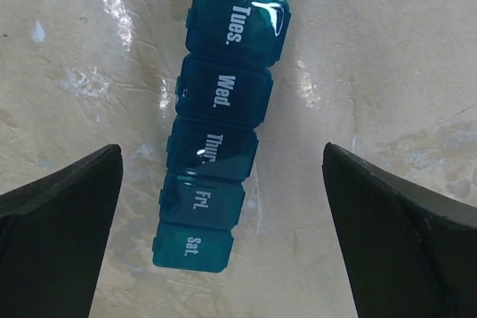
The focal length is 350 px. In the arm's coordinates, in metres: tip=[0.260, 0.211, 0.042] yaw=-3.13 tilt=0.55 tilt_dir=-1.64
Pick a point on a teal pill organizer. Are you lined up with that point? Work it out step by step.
Teal pill organizer: at (220, 91)
Where the gripper would land: (220, 142)
Error right in the picture ~ -0.001 m
Error up in the picture ~ 0.024 m
Picture right, in the arm's axes = (cos(yaw), sin(yaw)) = (cos(-3.13), sin(-3.13)) = (-1.000, -0.012)
Picture up, in the arm's axes = (-sin(yaw), cos(yaw)) = (0.012, -1.000)
Move = error right * picture right + error up * picture up = -0.001 * (-1.000, -0.012) + 0.024 * (0.012, -1.000) = (0.001, -0.024) m
Target = tip + move = (0.260, 0.211) + (0.001, -0.024) = (0.261, 0.187) m
Distance to move = sqrt(0.001**2 + (-0.024)**2) = 0.024 m
Lined up (within 0.02 m)? 0.024 >= 0.02, so no
